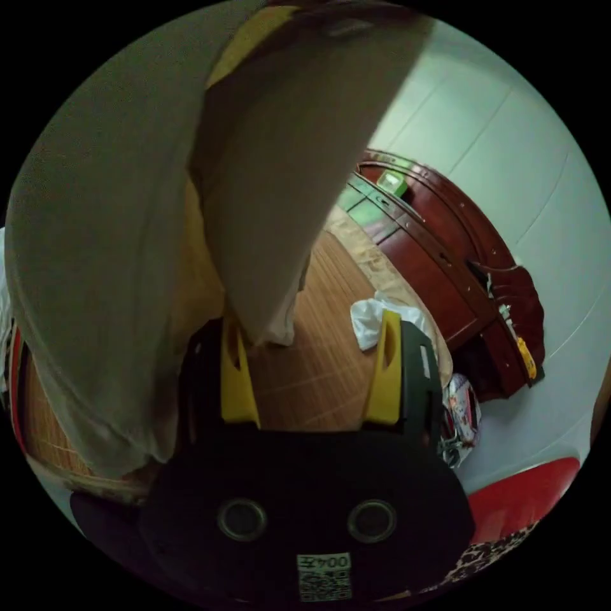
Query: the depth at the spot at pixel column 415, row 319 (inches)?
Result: 18.5 in
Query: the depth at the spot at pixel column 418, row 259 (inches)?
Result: 28.7 in
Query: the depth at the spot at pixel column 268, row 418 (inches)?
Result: 9.2 in
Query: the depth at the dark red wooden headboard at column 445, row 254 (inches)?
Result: 25.5 in
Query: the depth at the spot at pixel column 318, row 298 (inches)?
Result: 19.1 in
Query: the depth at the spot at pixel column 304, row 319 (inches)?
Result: 16.2 in
